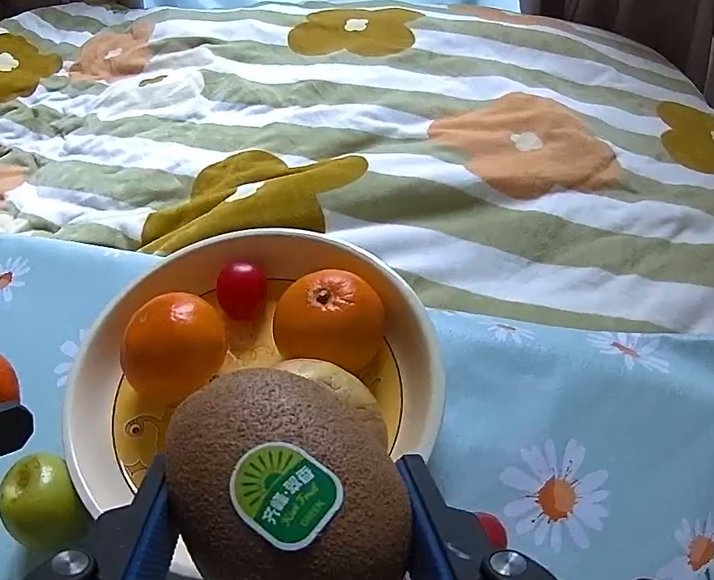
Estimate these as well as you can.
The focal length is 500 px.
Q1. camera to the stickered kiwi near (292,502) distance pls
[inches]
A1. 3.3 in.

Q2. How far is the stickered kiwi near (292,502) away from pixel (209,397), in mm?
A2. 34 mm.

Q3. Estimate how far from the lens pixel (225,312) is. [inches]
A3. 11.4 in.

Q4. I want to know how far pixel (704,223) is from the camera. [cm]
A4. 56.2 cm.

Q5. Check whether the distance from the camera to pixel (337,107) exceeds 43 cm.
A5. Yes.

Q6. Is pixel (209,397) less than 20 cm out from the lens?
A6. Yes.

